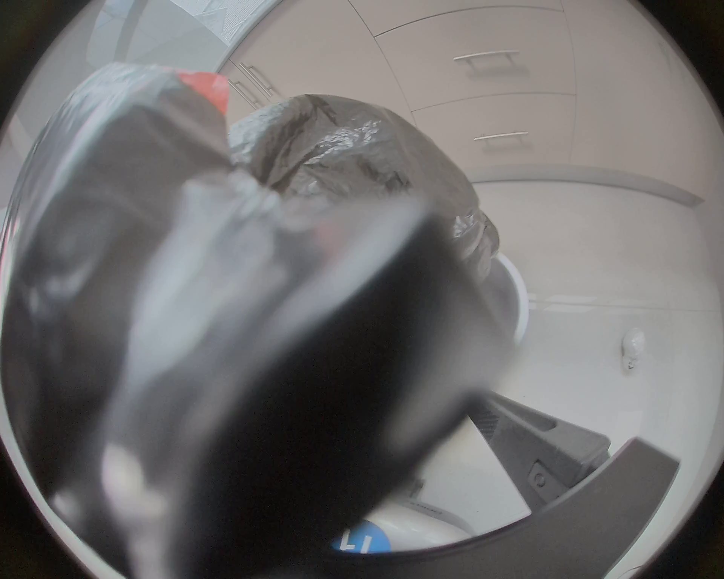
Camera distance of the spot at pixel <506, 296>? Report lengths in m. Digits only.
0.26
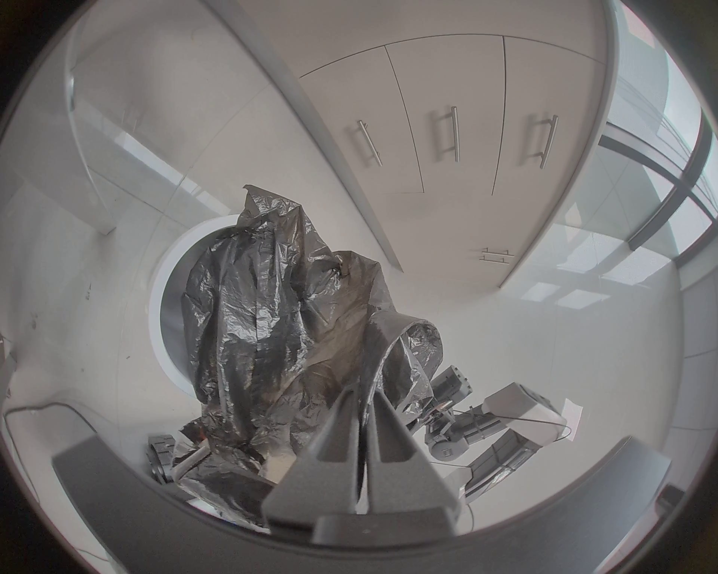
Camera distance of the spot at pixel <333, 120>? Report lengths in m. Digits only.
0.42
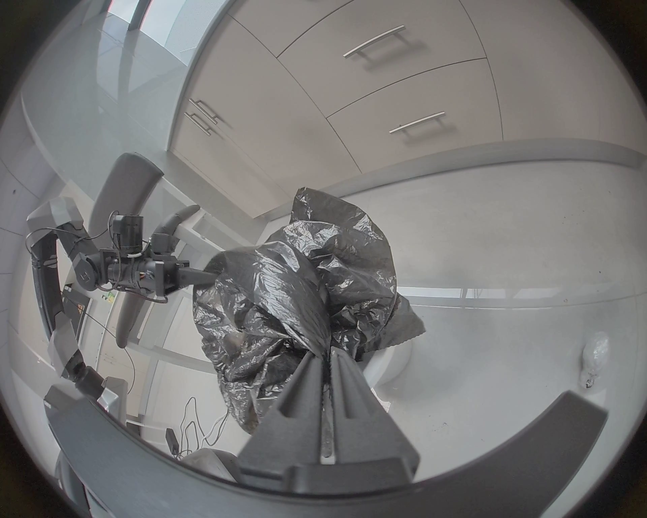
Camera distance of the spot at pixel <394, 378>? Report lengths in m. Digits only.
0.31
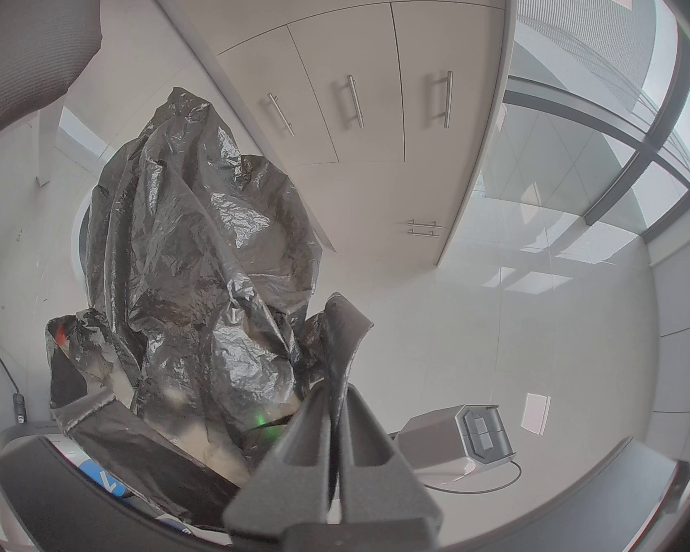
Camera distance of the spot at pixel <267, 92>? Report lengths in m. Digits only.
0.46
